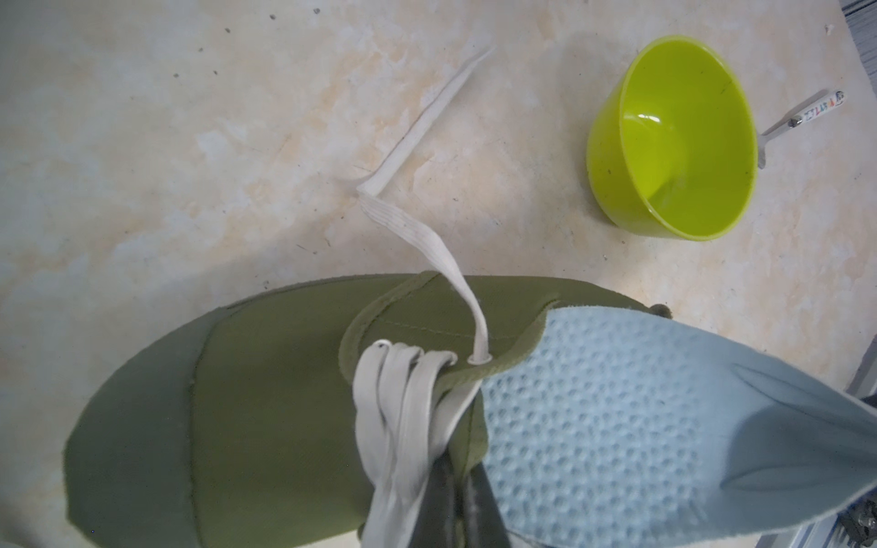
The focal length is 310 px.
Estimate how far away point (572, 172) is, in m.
0.212
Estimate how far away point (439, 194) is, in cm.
18.3
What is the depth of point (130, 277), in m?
0.139
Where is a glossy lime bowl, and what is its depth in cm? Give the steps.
Location: (671, 139)
Opposite edges: (591, 128), (756, 144)
Apparent span = sqrt((756 - 591)^2 + (144 - 128)^2) = 166 px
True span ≈ 10.7 cm
Distance = focal length * true span / apparent span = 310 * 10.7 / 166 = 20.0 cm
